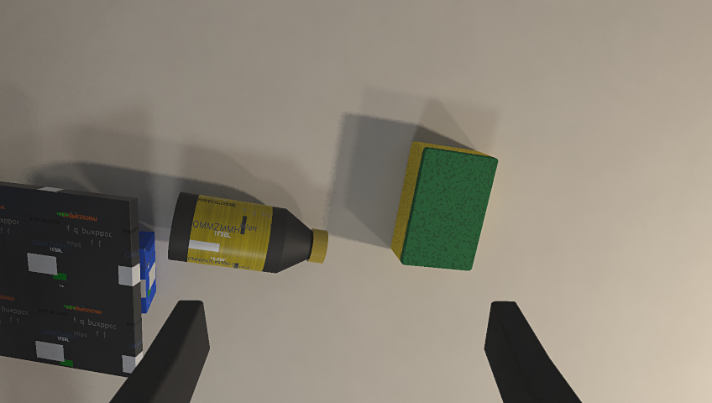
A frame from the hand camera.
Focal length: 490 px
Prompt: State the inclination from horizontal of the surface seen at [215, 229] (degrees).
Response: 22

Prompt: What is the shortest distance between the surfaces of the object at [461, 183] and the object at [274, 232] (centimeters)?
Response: 7.0

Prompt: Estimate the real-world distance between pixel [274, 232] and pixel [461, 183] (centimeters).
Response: 17.0

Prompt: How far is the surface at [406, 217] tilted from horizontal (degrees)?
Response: 89

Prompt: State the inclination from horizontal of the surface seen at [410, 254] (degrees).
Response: 0

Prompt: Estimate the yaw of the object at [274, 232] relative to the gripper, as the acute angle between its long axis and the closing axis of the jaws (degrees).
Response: 12

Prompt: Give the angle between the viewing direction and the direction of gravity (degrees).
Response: 19

